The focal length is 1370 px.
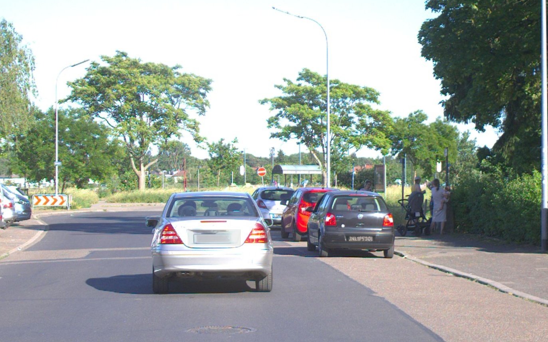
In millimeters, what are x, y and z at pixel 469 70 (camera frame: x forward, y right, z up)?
(35664, 5078, 2600)

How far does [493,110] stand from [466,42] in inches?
119

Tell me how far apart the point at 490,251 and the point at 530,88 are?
10.6 metres

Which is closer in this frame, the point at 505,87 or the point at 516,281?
the point at 516,281

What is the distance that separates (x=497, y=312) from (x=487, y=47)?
61.2 feet

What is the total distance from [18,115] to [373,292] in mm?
61728

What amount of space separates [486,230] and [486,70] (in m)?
4.88

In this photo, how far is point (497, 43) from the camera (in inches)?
1379

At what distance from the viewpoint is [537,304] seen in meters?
18.6

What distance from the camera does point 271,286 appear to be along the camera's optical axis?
61.8 feet

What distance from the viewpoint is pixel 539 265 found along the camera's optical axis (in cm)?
2630

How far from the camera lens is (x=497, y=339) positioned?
44.5 ft

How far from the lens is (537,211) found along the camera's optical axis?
31.0 metres

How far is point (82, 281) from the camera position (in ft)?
72.8

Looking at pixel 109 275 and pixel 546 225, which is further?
pixel 546 225

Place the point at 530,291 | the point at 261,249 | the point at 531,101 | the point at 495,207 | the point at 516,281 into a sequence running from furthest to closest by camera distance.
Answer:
the point at 531,101
the point at 495,207
the point at 516,281
the point at 530,291
the point at 261,249

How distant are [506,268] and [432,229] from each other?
513 inches

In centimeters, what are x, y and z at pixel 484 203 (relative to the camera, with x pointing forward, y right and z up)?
(3712, 571, -87)

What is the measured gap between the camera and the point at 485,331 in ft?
47.4

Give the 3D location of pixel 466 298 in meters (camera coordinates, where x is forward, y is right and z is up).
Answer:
(18.83, 2.64, -1.75)

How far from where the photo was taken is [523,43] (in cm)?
3694

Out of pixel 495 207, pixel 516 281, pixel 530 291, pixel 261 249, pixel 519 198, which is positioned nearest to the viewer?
pixel 261 249

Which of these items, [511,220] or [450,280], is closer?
[450,280]
